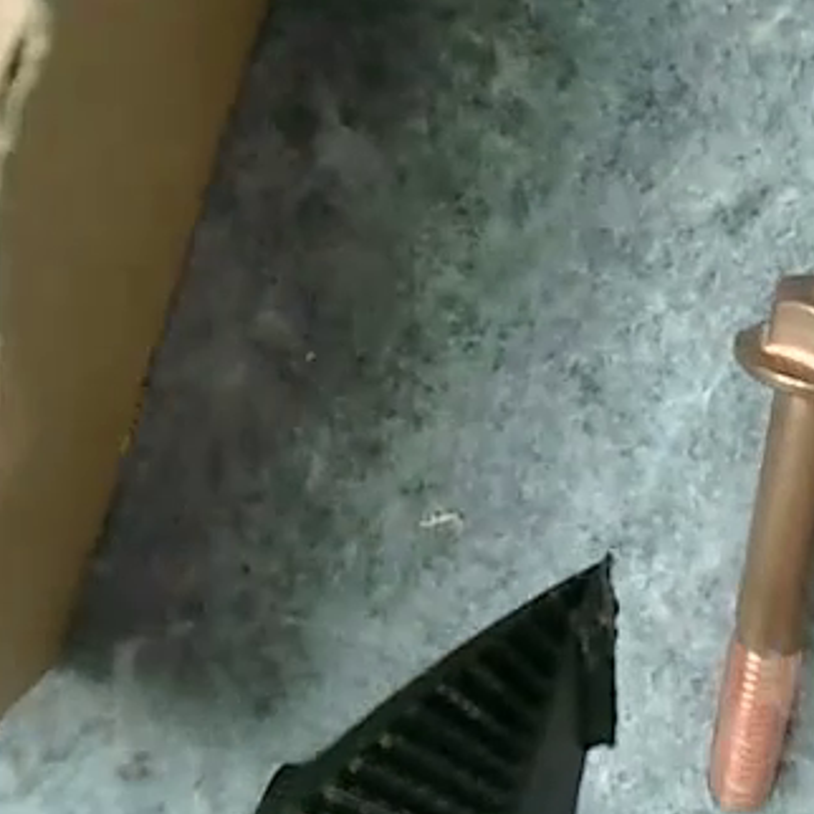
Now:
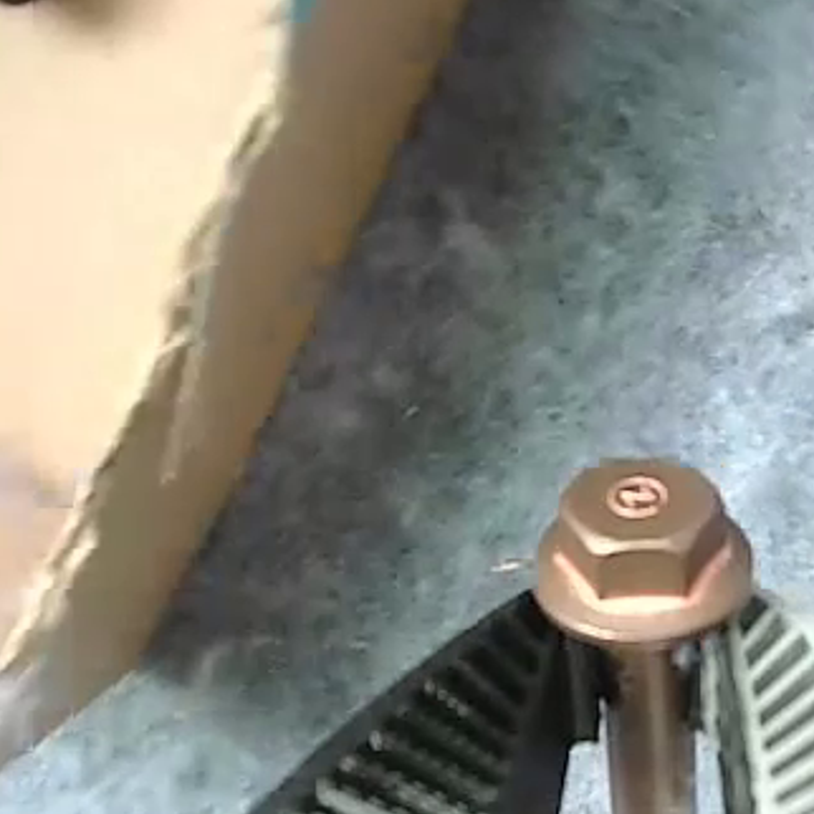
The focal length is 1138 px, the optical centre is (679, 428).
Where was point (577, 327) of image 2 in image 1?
[483, 240]
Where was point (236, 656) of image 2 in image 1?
[157, 645]
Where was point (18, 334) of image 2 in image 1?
out of view
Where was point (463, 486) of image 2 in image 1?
[377, 435]
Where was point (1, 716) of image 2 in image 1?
out of view
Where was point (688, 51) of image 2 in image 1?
out of view
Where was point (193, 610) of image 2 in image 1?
[101, 601]
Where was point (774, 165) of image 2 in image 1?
[692, 24]
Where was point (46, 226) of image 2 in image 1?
out of view
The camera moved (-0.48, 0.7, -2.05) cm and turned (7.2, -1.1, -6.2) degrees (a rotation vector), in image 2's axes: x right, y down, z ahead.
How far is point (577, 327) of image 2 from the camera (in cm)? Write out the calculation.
In image 1: (483, 240)
Lens distortion: small
Corrected for the turn = (483, 240) rotated by (-7.2, 1.1, 6.2) degrees = (521, 366)
Parallax in x = 521 - 577 = -56 px
Pixels from centre = 521 - 679 = -158 px
Depth = (focal length * move right - pixels from centre * move ahead) / parallax = (1138 * (-0.48) - (-158) * (-2.05)) / (-56) = (-546.24 - 323.9) / (-56) = -870.14 / (-56) = 15.5 cm
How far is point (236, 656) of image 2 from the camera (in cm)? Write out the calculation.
In image 1: (157, 645)
Lens distortion: small
Corrected for the turn = (157, 645) rotated by (-7.2, 1.1, 6.2) degrees = (140, 736)
Parallax in x = 140 - 236 = -96 px
Pixels from centre = 140 - 679 = -539 px
Depth = (focal length * move right - pixels from centre * move ahead) / parallax = (1138 * (-0.48) - (-539) * (-2.05)) / (-96) = (-546.24 - 1104.95) / (-96) = -1651.19 / (-96) = 17.2 cm
